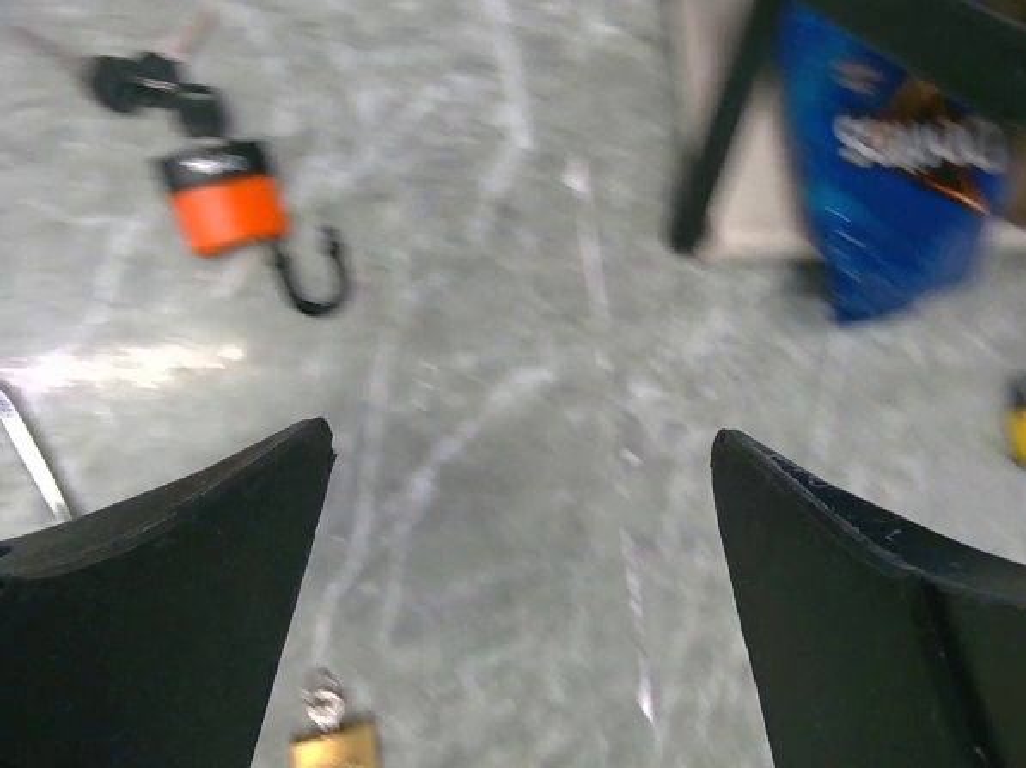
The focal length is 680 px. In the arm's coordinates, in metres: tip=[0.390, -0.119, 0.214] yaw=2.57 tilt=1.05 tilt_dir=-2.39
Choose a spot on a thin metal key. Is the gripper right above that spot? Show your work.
Thin metal key: pixel (40, 471)
Going straight down, the gripper lands at: (372, 437)
Gap right in the image ≈ -0.136 m
Gap up in the image ≈ -0.016 m
Image right, in the arm's axes = (cos(yaw), sin(yaw)) = (cos(2.57), sin(2.57)) = (-0.841, 0.541)
Image up, in the arm's axes = (-sin(yaw), cos(yaw)) = (-0.541, -0.841)
Move = gap right × image right + gap up × image up = -0.136 × (-0.841, 0.541) + (-0.016) × (-0.541, -0.841) = (0.123, -0.060) m
Target = tip + move = (0.390, -0.119) + (0.123, -0.060) = (0.513, -0.179) m
Distance to move = √(0.123² + (-0.060)²) = 0.137 m
Lined up (within 0.02 m)? 0.137 ≥ 0.02, so no
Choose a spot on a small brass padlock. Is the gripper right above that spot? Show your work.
Small brass padlock: pixel (341, 743)
Going straight down, the gripper lands at: (372, 437)
Gap right in the image ≈ -0.010 m
Gap up in the image ≈ -0.140 m
Image right, in the arm's axes = (cos(yaw), sin(yaw)) = (cos(2.57), sin(2.57)) = (-0.841, 0.541)
Image up, in the arm's axes = (-sin(yaw), cos(yaw)) = (-0.541, -0.841)
Move = gap right × image right + gap up × image up = -0.010 × (-0.841, 0.541) + (-0.140) × (-0.541, -0.841) = (0.084, 0.112) m
Target = tip + move = (0.390, -0.119) + (0.084, 0.112) = (0.474, -0.007) m
Distance to move = √(0.084² + 0.112²) = 0.140 m
Lined up (within 0.02 m)? 0.140 ≥ 0.02, so no
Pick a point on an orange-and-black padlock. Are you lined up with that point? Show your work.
Orange-and-black padlock: pixel (224, 184)
Going straight down, the gripper lands at: (372, 437)
Gap right in the image ≈ -0.074 m
Gap up in the image ≈ 0.107 m
Image right, in the arm's axes = (cos(yaw), sin(yaw)) = (cos(2.57), sin(2.57)) = (-0.841, 0.541)
Image up, in the arm's axes = (-sin(yaw), cos(yaw)) = (-0.541, -0.841)
Move = gap right × image right + gap up × image up = -0.074 × (-0.841, 0.541) + 0.107 × (-0.541, -0.841) = (0.004, -0.130) m
Target = tip + move = (0.390, -0.119) + (0.004, -0.130) = (0.394, -0.249) m
Distance to move = √(0.004² + (-0.130)²) = 0.130 m
Lined up (within 0.02 m)? 0.130 ≥ 0.02, so no
